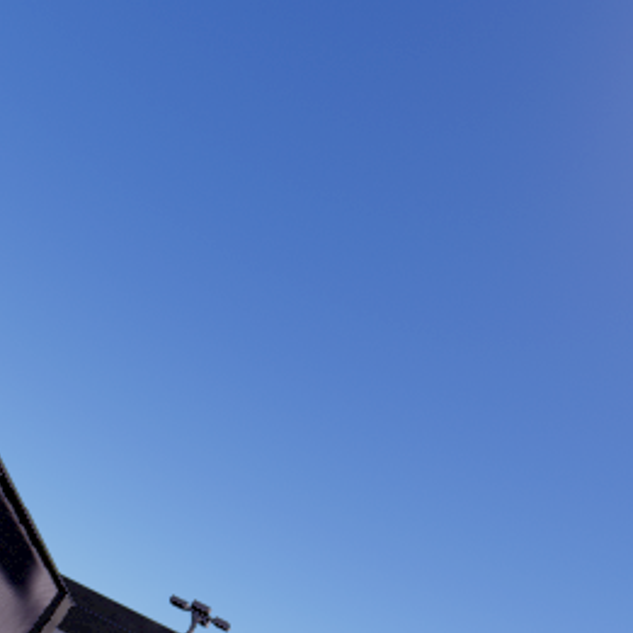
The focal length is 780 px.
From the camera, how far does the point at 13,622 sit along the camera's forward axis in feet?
54.2

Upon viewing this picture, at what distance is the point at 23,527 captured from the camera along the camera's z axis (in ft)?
48.9

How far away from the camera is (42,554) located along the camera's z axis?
1599 centimetres

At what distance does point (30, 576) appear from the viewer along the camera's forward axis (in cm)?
1629
